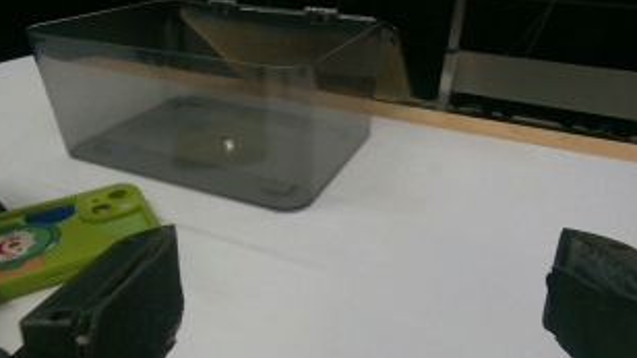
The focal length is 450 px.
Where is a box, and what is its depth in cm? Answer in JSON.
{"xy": [207, 92], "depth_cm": 27.6}
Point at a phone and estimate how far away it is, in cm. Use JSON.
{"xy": [23, 247], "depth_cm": 25.5}
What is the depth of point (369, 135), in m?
0.40
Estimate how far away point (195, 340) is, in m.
0.21
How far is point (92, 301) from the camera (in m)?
0.07
